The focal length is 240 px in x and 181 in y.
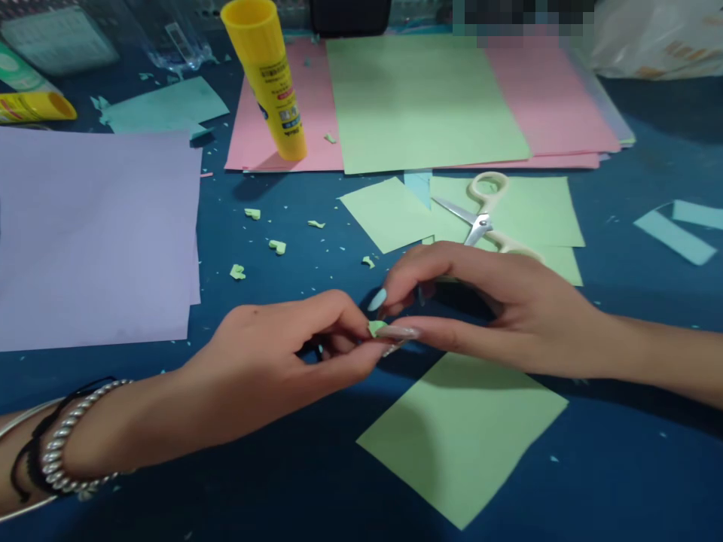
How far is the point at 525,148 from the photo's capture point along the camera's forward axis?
207mm

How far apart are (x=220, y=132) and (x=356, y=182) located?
141mm

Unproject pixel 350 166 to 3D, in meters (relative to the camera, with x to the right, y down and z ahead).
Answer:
(-0.010, -0.113, 0.193)

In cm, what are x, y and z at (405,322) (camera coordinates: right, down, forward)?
(1.9, 3.0, 10.8)

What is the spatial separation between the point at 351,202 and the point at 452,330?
14.1 cm

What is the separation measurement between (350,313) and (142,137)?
277 millimetres

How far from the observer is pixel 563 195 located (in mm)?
203

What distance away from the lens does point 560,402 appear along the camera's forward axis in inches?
6.05

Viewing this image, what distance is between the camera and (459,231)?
0.19 meters

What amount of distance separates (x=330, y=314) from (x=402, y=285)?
35 mm

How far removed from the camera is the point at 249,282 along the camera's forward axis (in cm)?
16.0

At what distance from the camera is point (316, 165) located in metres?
0.19

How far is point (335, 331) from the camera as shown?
0.12 metres

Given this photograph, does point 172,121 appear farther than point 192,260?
Yes

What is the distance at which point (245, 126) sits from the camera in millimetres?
198

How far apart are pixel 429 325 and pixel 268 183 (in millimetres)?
183

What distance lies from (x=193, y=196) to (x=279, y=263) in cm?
10.7

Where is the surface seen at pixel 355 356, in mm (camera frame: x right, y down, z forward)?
(-3, 53, 110)

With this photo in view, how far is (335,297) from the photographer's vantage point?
0.357 feet
